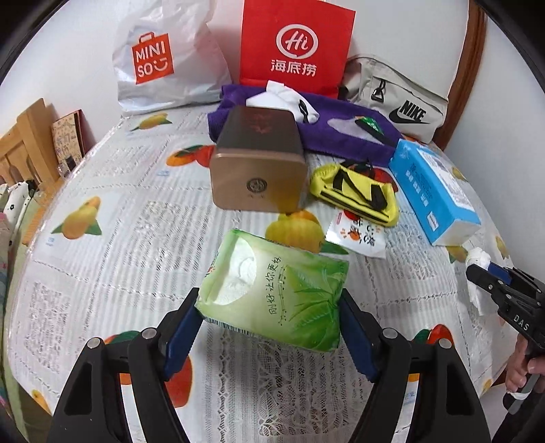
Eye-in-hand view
Input: Which one is more in the foreground, pixel (420,220) or pixel (285,73)?
A) pixel (285,73) B) pixel (420,220)
Output: B
Input: Which one is more in the foreground, pixel (226,301) or pixel (158,258)?
A) pixel (158,258) B) pixel (226,301)
Output: B
Input: Which one is more in the foreground, pixel (312,355) or pixel (234,328)?
A) pixel (312,355) B) pixel (234,328)
Output: B
Input: What's the camera depth reading for pixel (380,331)?
A) 7.0 centimeters B) 3.7 centimeters C) 13.4 centimeters D) 1.9 centimeters
Output: A
Input: Please give distance of pixel (285,73) from pixel (158,258).
A) 65.3 centimeters B) 42.8 centimeters
Output: B
